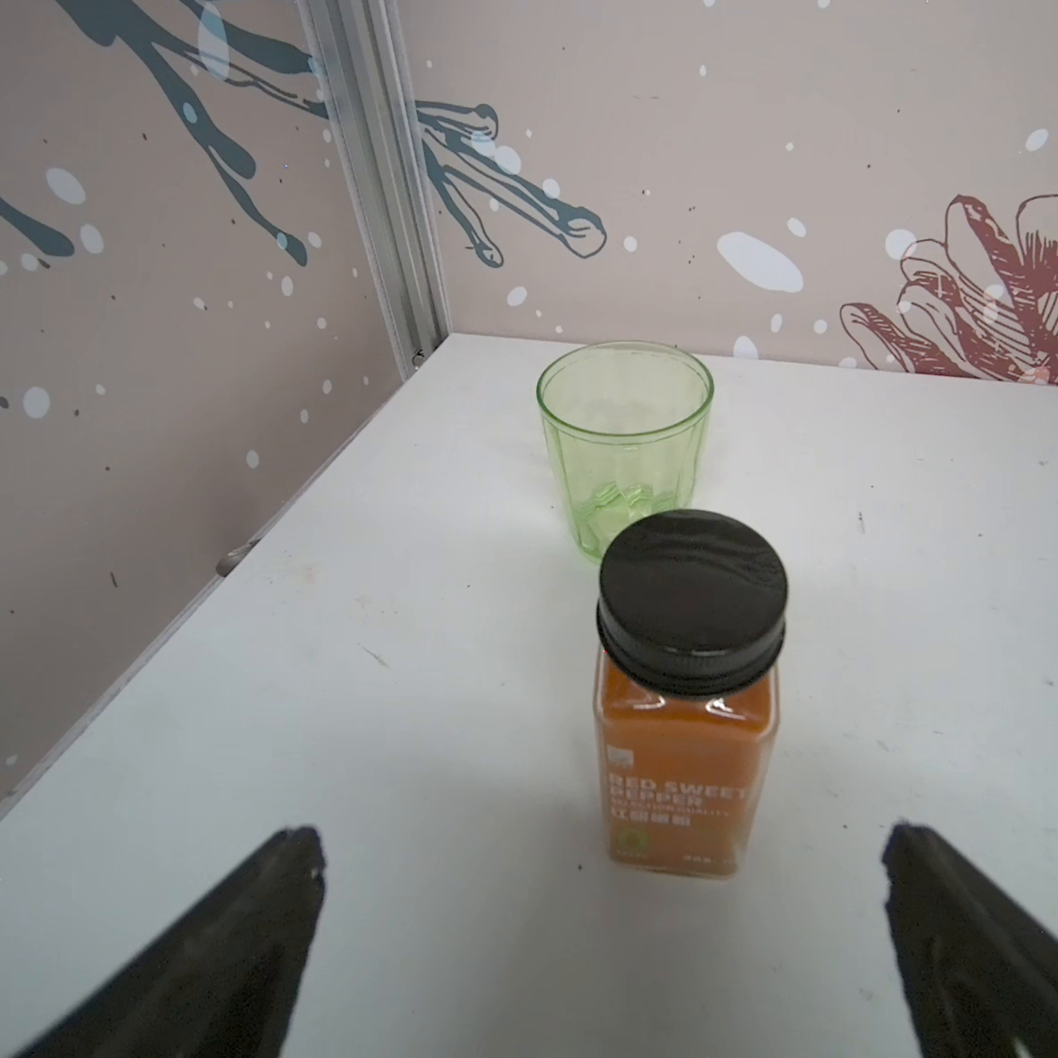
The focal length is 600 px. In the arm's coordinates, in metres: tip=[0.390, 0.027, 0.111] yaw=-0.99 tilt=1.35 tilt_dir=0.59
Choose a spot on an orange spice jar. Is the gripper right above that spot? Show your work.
Orange spice jar: pixel (687, 728)
Where the gripper would land: (619, 1028)
Gap right in the picture: about 0.018 m
Gap up in the picture: about 0.033 m
Picture right, in the arm's axes = (cos(yaw), sin(yaw)) = (cos(-0.99), sin(-0.99)) = (0.549, -0.836)
Picture up, in the arm's axes = (-sin(yaw), cos(yaw)) = (0.836, 0.549)
Move = gap right * picture right + gap up * picture up = 0.018 * (0.549, -0.836) + 0.033 * (0.836, 0.549) = (0.037, 0.003) m
Goal = tip + move = (0.390, 0.027) + (0.037, 0.003) = (0.427, 0.030) m
Length of the move = sqrt(0.037^2 + 0.003^2) = 0.037 m
Lined up (within 0.02 m)? 0.037 >= 0.02, so no
